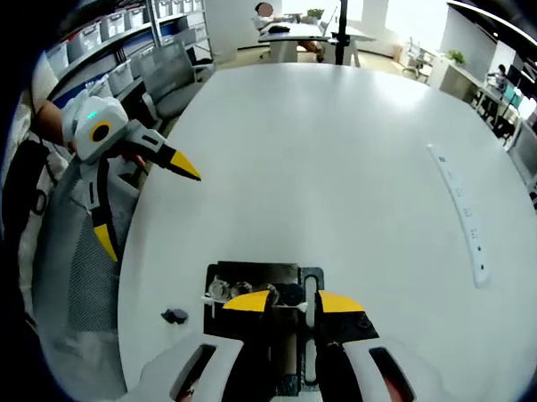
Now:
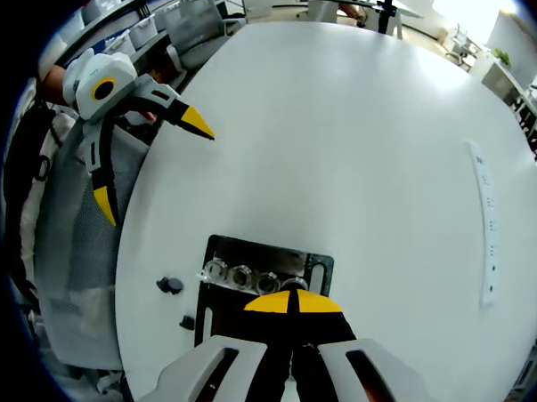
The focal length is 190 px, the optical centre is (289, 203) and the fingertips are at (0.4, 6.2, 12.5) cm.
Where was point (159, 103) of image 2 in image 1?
[149, 148]
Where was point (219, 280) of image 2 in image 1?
[223, 298]
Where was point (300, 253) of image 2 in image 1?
[292, 264]
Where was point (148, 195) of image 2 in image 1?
[142, 236]
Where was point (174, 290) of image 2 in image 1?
[180, 319]
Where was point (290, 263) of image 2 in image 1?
[284, 274]
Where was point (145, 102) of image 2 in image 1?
[136, 147]
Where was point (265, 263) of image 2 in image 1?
[262, 278]
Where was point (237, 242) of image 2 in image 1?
[233, 264]
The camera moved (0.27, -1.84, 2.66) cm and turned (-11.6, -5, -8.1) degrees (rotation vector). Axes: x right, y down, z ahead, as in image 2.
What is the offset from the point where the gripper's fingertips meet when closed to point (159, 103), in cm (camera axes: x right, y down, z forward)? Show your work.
In image 1: (149, 148)
Lens distortion: too large to triangulate
Estimated depth ≈ 15.6 cm
Right of the camera ≈ -14.7 cm
Down from the camera ≈ -11.4 cm
From the fingertips = (right, down, depth) - fingertips = (-14.7, -11.4, 15.6) - (0.4, 6.2, 12.5) = (-15.1, -17.6, 3.1) cm
Would closing now pinch that exact spot? no
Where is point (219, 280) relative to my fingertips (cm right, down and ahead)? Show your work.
In image 1: (223, 298)
Lens distortion: too large to triangulate
Estimated depth ≈ 14.4 cm
Right of the camera ≈ -5.9 cm
Down from the camera ≈ 6.6 cm
From the fingertips = (right, down, depth) - fingertips = (-5.9, 6.6, 14.4) - (0.4, 6.2, 12.5) = (-6.3, 0.4, 1.9) cm
Would closing now pinch that exact spot? no
